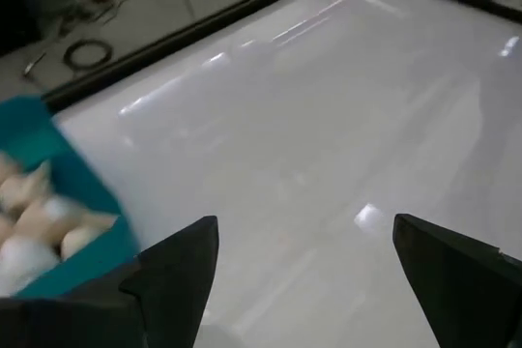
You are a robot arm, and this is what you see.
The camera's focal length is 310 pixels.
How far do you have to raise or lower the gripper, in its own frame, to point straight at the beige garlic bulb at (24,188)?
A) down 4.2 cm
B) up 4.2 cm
A

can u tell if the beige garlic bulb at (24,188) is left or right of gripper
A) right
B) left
B

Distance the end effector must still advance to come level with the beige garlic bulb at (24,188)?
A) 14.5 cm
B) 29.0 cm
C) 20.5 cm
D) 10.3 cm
A

